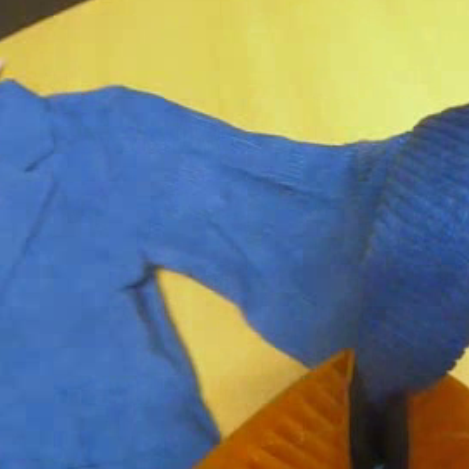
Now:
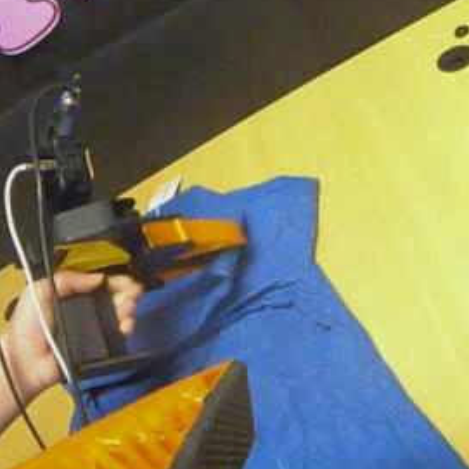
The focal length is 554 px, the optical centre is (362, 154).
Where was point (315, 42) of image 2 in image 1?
out of view
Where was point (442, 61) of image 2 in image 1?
out of view
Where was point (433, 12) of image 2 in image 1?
out of view
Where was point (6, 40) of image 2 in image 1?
out of view
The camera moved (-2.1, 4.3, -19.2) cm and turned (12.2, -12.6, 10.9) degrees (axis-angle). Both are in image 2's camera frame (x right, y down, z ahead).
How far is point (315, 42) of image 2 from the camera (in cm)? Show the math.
Match in image 1: out of view, so can't triangulate
Estimated depth: about 81.5 cm
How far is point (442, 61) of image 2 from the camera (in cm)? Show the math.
Match in image 1: out of view, so can't triangulate
Estimated depth: about 74.1 cm
